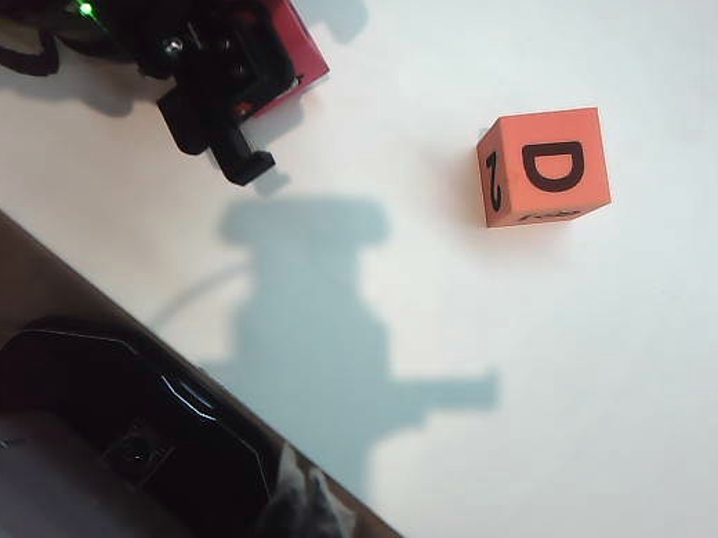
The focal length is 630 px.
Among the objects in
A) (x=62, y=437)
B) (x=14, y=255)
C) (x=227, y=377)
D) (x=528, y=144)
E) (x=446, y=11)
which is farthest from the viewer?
(x=14, y=255)

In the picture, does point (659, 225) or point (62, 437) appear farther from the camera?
point (62, 437)

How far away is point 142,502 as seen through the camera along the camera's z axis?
903 mm

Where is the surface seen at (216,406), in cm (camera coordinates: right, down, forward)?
(-22.0, 21.1, 97.7)

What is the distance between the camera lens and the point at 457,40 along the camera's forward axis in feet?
1.218

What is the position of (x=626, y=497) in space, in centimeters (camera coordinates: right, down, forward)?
(14.9, 12.7, 35.5)

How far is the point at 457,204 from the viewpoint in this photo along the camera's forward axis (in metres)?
0.364

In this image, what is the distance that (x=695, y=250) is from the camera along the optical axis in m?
0.368

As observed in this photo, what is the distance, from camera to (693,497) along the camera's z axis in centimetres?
35.7

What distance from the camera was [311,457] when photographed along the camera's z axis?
0.348 meters

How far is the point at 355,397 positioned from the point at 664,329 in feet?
0.599

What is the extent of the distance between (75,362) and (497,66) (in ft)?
2.704

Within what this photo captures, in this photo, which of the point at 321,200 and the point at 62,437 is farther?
the point at 62,437

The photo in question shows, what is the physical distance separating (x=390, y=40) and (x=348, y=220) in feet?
0.363

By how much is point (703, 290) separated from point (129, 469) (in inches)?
33.16

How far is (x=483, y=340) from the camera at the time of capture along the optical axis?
0.358m

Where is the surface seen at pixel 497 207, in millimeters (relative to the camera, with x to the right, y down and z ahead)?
(75, -33, 338)

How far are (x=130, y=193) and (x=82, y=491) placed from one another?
56.1 centimetres

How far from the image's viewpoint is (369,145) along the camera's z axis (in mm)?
364

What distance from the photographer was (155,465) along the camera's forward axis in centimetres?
94.7

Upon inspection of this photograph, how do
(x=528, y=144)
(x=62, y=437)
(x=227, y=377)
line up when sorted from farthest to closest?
1. (x=62, y=437)
2. (x=227, y=377)
3. (x=528, y=144)

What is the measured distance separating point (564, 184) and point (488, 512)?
0.183 meters
